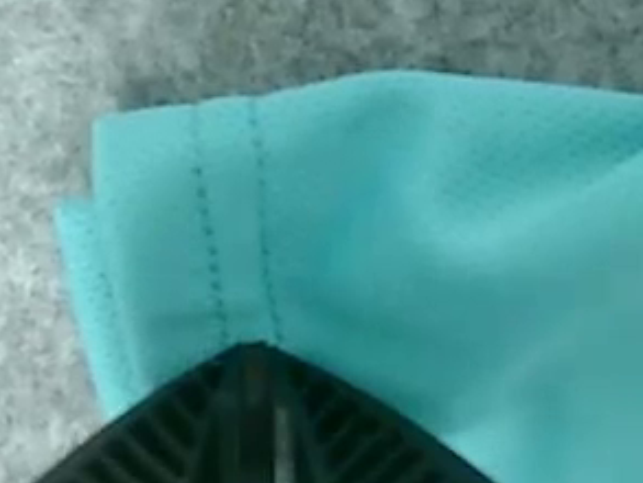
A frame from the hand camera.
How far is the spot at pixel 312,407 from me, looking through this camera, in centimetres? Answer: about 11.5 cm
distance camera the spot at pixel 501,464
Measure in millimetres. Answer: about 122 mm
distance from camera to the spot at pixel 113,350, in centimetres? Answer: about 12.2 cm
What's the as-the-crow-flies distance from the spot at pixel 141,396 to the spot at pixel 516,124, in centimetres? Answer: about 5.6 cm
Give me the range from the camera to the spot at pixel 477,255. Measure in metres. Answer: about 0.114 m
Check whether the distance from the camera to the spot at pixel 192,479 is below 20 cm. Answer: yes
